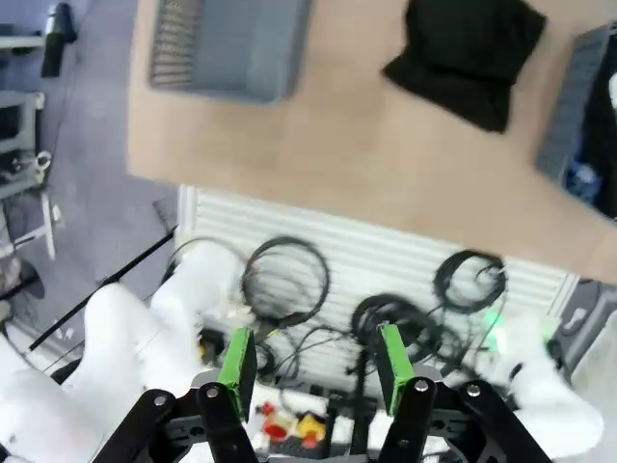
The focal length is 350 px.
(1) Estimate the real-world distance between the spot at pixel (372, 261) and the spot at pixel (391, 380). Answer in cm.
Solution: 69.8 cm
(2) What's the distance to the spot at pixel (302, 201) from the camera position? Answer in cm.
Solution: 62.6 cm
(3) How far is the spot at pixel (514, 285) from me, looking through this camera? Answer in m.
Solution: 0.747 m
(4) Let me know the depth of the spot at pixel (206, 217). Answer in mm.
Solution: 840 mm
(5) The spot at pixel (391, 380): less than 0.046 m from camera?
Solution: Nope
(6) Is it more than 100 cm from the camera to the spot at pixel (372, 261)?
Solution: Nope
